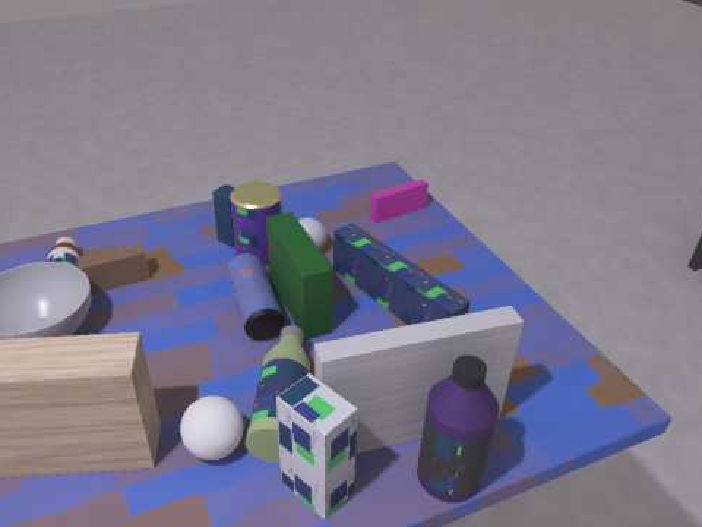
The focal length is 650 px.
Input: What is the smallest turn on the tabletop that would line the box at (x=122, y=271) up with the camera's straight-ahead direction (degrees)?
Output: 62°
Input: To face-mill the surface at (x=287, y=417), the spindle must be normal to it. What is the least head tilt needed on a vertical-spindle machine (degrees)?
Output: 90°
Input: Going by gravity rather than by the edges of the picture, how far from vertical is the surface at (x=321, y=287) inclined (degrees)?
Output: 0°
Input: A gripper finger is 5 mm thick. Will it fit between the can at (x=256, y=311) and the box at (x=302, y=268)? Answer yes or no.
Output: Yes
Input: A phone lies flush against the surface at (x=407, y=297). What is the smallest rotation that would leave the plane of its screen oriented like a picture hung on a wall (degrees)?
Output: 0°
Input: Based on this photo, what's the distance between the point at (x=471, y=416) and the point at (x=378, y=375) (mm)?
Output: 99 mm
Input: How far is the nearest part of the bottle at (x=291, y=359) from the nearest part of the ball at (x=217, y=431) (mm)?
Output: 5 mm
